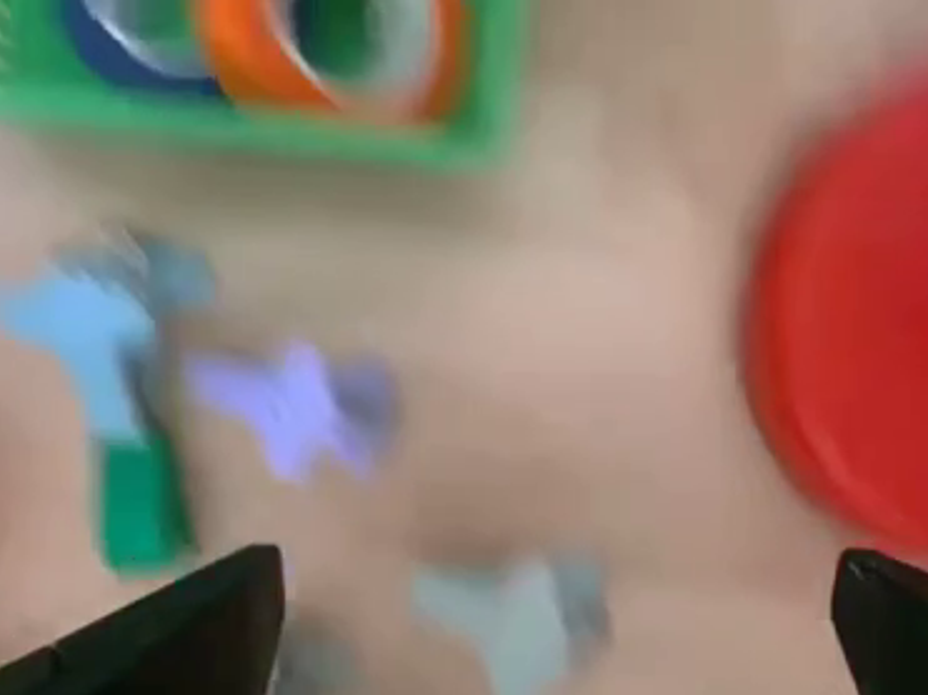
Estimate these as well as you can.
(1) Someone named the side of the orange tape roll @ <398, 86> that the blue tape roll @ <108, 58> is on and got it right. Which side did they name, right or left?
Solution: left
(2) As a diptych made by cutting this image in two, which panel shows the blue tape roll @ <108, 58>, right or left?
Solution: left
